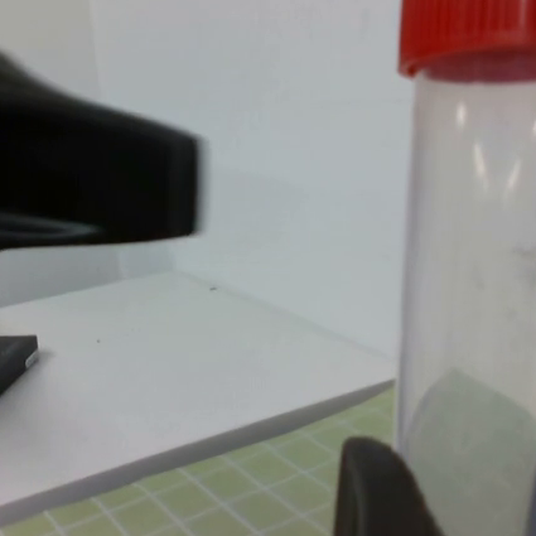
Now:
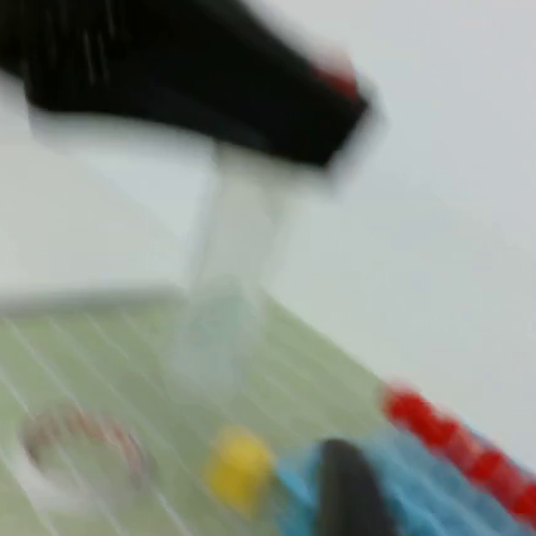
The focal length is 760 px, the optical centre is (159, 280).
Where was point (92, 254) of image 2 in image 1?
[263, 378]
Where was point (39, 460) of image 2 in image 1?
out of view
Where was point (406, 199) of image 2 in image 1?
out of view
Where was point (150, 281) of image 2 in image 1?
[333, 392]
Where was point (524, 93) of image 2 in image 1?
out of view
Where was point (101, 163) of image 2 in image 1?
[249, 284]
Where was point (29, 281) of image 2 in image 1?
[204, 425]
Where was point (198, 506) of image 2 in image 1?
out of view
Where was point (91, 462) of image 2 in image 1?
out of view
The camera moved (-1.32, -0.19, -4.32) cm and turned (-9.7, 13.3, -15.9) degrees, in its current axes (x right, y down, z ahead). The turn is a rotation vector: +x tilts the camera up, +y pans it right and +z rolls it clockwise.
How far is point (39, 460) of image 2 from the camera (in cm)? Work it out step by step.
Same point in image 1: out of view, so can't triangulate
Depth ≈ 47.0 cm
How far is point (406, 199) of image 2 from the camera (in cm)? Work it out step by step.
Same point in image 1: out of view, so can't triangulate
Depth ≈ 61.5 cm
